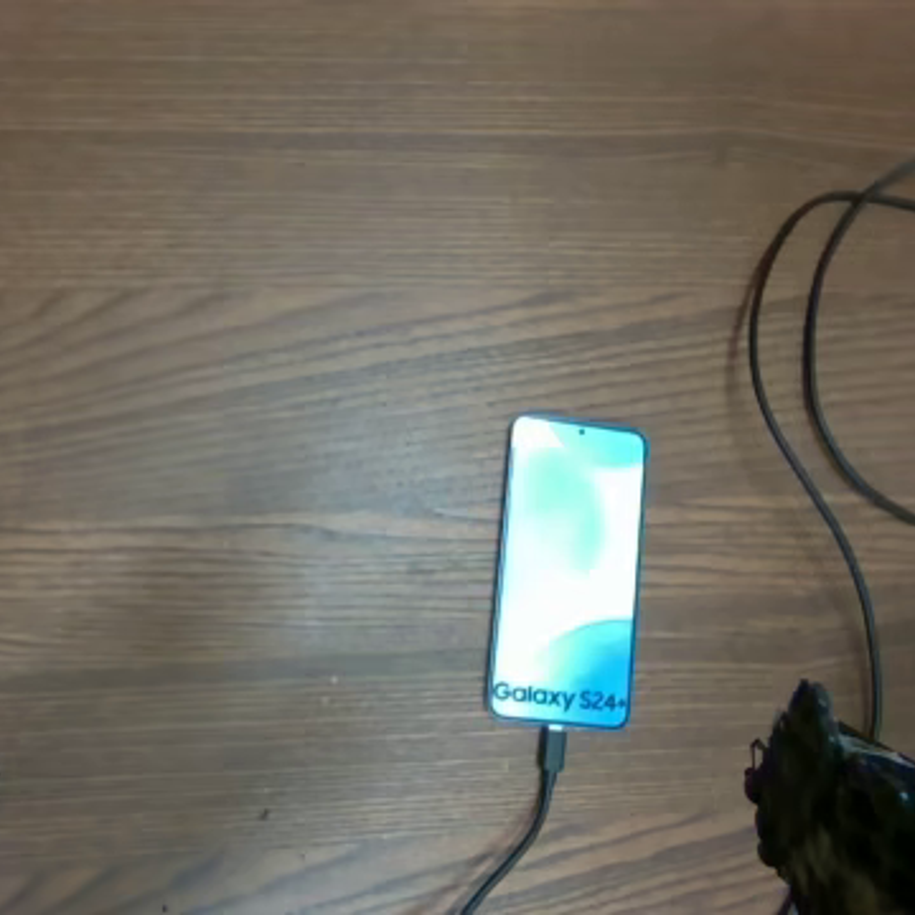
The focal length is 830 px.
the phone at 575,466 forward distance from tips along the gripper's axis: 32.5 centimetres
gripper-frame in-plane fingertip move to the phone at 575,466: right: 10.0 centimetres; down: 12.6 centimetres
